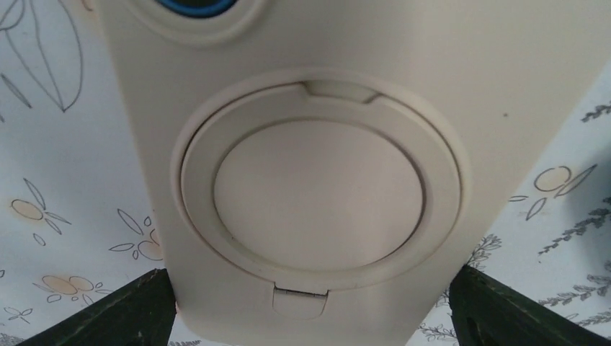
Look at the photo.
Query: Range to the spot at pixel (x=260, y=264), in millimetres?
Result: 77
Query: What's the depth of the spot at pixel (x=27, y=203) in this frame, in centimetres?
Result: 8.9
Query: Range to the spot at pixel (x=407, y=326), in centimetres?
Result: 9.4
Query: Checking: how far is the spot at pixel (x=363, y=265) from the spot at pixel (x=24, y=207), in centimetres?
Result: 9.8
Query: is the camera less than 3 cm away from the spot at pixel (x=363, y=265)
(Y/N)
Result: N
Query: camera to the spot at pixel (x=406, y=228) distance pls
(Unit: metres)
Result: 0.067
